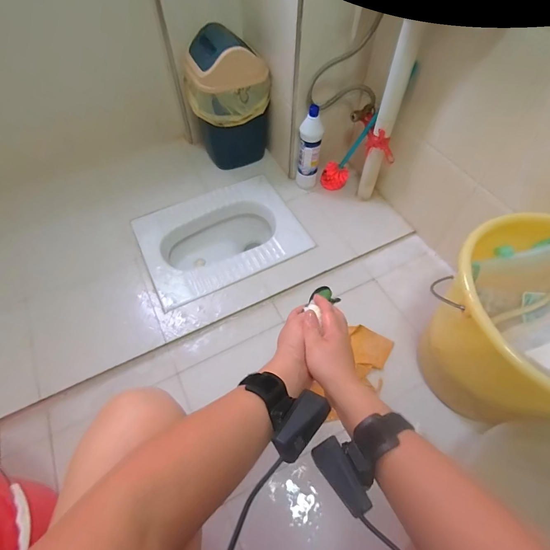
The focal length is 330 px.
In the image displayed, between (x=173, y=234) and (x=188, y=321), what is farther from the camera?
(x=173, y=234)

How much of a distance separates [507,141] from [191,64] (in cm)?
84.5

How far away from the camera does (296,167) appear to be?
110.7 centimetres

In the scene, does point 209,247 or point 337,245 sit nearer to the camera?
point 337,245

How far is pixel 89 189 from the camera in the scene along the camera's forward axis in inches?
35.35

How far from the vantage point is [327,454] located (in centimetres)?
34.2

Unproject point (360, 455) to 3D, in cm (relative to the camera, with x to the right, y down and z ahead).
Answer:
(8.6, 18.1, 33.0)

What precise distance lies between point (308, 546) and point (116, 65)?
116.6 centimetres

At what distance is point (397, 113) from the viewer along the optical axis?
0.89 meters

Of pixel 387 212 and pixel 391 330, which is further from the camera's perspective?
pixel 387 212

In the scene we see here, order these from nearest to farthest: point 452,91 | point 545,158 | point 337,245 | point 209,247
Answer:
1. point 545,158
2. point 452,91
3. point 337,245
4. point 209,247

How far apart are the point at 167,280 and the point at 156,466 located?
70.6 centimetres

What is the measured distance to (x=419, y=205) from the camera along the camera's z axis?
3.289ft

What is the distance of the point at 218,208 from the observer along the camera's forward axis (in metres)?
1.12

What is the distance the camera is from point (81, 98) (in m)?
0.77

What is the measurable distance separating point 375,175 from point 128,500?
104.1 centimetres

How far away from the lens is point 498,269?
2.279 ft

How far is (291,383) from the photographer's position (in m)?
0.40

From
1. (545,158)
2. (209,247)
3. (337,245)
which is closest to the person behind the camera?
(545,158)

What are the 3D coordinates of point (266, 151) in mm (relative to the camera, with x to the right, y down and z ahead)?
(-33, -460, 1218)

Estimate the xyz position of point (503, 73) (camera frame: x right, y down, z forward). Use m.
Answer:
(0.462, -0.408, 0.662)

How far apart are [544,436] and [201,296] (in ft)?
2.78

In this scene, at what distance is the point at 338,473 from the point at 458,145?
31.88 inches
